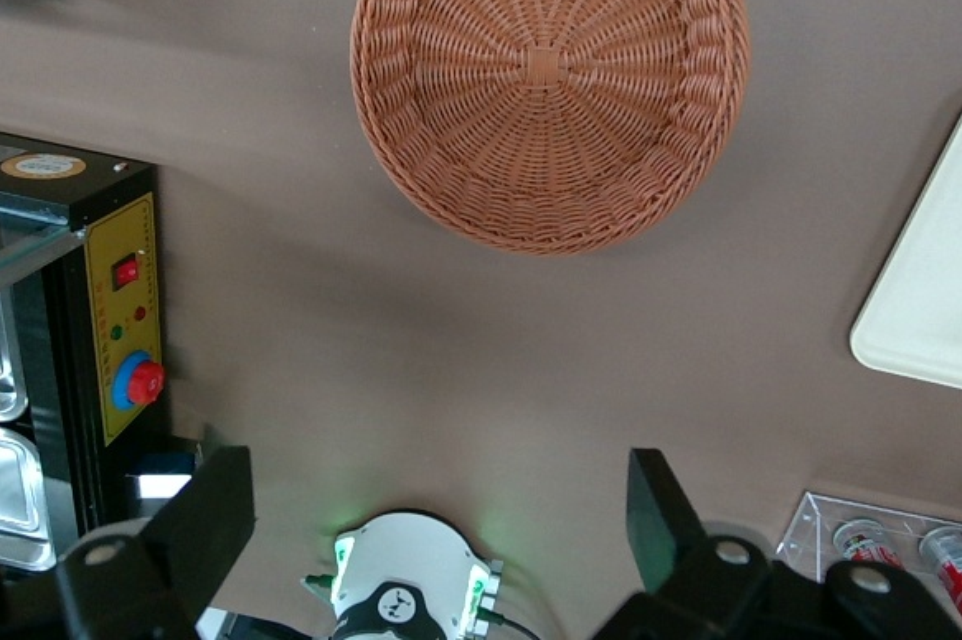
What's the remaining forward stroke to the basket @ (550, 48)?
0.371m
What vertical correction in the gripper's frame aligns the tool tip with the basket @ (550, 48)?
up: 0.154m
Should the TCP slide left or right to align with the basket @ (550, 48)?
right
